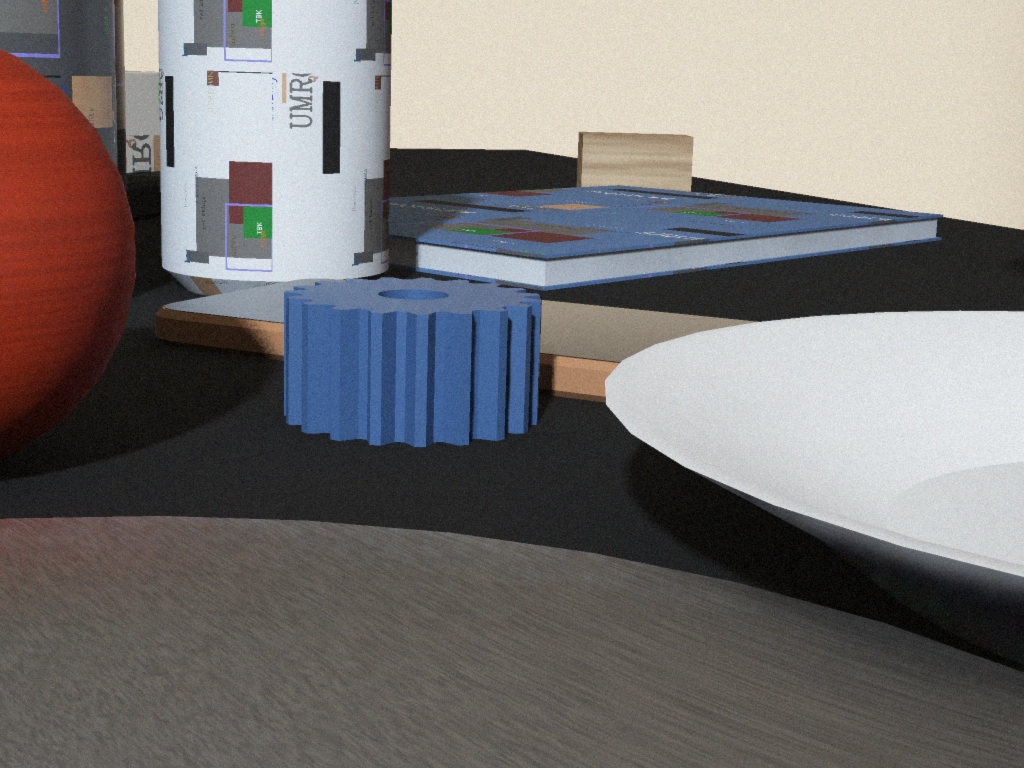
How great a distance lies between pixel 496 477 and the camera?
0.794ft

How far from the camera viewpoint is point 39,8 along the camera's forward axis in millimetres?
362

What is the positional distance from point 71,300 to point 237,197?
0.195 m

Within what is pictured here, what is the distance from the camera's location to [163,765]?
13.0 centimetres

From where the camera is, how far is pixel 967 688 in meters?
0.126

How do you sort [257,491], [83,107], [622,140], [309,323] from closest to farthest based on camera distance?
[257,491] < [309,323] < [83,107] < [622,140]

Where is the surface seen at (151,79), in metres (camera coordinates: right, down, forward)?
(-0.201, -0.170, 0.861)

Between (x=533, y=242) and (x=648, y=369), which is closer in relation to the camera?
(x=648, y=369)

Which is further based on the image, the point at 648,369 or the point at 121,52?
the point at 121,52

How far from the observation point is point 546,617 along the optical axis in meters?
0.145

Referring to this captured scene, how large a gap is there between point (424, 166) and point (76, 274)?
0.798 metres

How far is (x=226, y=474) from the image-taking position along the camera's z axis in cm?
23.9

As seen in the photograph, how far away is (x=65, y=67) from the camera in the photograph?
370 mm

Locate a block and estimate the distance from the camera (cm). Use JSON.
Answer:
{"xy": [635, 160], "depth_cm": 76.4}

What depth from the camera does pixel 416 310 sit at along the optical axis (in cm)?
26.0

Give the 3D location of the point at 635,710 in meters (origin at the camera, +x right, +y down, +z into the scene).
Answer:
(0.010, 0.027, 0.129)

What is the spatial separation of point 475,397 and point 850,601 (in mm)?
93

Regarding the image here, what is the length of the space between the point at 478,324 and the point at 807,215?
0.367 meters

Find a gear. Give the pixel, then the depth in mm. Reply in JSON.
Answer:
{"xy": [411, 360], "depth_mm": 258}
